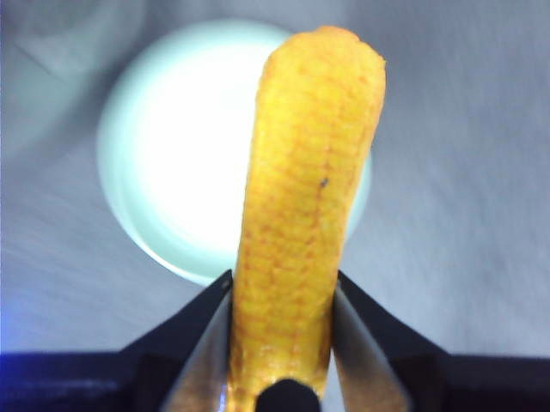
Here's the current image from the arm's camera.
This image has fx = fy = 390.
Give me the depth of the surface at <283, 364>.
around 10.8 centimetres
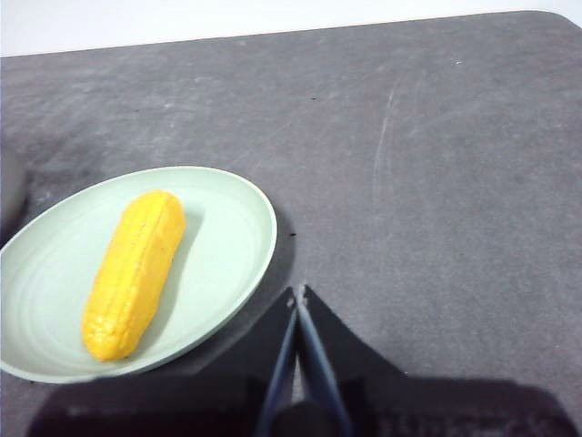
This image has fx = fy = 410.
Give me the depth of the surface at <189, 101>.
around 53.3 centimetres
